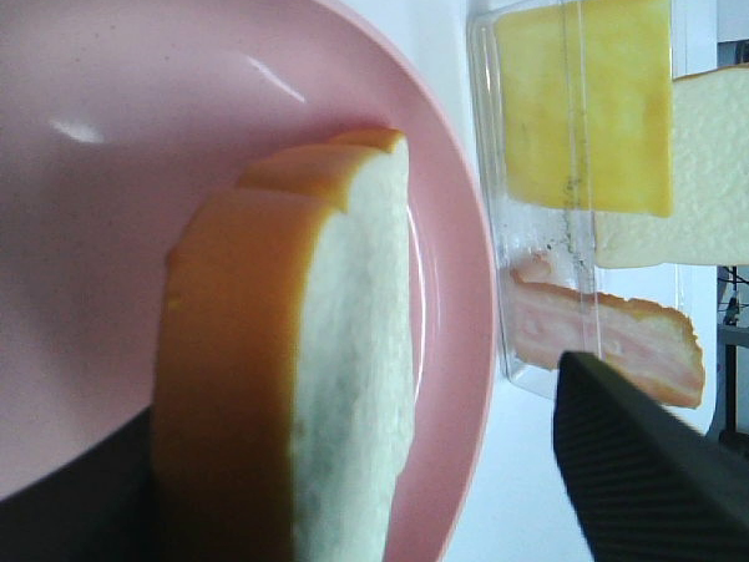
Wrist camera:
The white bread slice seen at (735, 119) and the bacon strip seen at (649, 343), which one is more close to the robot fingers?
=> The bacon strip
What is the two-direction offset between the gripper axis and the pink plate seen at (151, 76) in mm? No need to be exact.
=> Left 58 millimetres and up 55 millimetres
How far ahead, along the approach direction, is the pink plate seen at (151, 76) from the gripper fingers in mm? No need to be exact.
=> 51 millimetres
